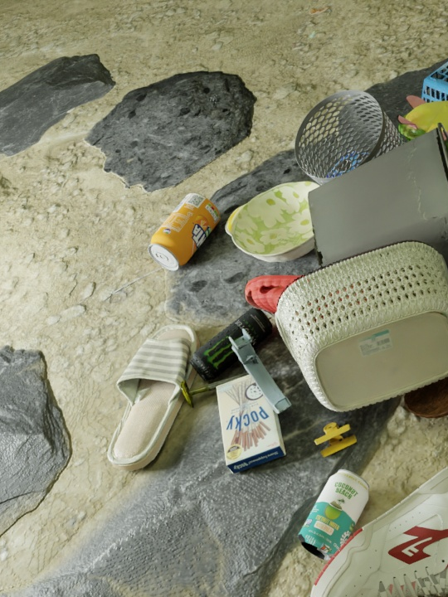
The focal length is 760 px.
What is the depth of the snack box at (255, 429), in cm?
109.8
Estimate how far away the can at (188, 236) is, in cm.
142.9
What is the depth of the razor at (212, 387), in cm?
116.6
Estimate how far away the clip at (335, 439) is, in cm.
103.2
